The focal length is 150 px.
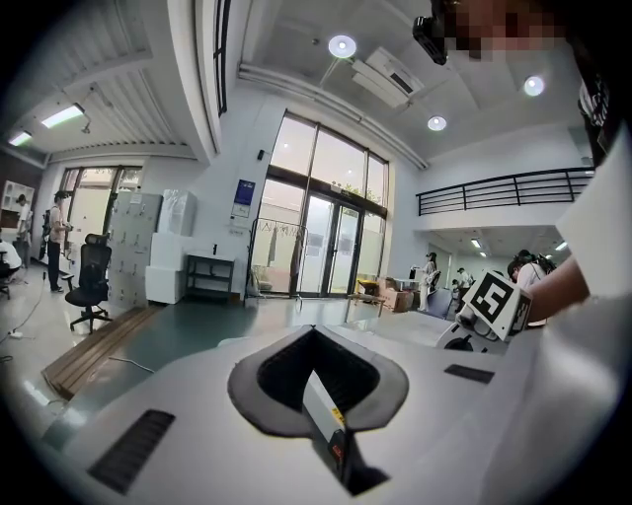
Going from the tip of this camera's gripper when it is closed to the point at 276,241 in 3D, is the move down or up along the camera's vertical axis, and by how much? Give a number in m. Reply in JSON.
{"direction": "up", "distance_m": 0.275}

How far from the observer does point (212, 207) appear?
2136 millimetres

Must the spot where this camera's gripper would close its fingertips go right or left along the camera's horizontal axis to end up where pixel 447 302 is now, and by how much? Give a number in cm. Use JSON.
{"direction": "right", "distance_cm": 213.2}

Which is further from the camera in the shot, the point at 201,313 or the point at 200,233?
the point at 200,233

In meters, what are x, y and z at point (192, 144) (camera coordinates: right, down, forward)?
(-1.678, -1.550, 1.481)

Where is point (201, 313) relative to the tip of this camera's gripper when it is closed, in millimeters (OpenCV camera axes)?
(-1446, 728, 1528)

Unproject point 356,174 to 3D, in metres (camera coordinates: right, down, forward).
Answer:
(1.193, -2.093, 3.537)

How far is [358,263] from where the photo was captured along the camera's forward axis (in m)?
3.669

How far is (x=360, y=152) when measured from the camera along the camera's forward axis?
11.751ft

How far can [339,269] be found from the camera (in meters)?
3.459

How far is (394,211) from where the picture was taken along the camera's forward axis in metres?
3.743

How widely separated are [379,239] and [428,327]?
3655 millimetres

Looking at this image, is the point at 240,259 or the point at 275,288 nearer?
the point at 240,259

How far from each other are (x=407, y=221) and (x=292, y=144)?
3.769m

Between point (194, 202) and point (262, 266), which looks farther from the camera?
point (262, 266)

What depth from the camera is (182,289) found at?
5.913ft

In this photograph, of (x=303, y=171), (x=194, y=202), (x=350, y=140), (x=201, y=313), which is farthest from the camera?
(x=350, y=140)

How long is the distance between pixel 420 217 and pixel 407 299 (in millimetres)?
2632

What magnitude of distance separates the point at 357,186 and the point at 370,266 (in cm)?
213.5

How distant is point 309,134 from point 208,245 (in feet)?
10.576

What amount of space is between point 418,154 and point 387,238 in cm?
340.4

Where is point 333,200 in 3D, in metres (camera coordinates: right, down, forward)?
(0.504, -1.224, 3.286)

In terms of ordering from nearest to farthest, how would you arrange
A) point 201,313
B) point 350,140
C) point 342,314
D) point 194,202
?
point 201,313 → point 194,202 → point 342,314 → point 350,140

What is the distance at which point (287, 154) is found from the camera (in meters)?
2.782

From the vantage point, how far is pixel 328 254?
331.5 centimetres

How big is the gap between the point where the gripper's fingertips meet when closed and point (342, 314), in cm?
270.6

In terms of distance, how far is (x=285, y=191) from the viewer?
111.79 inches
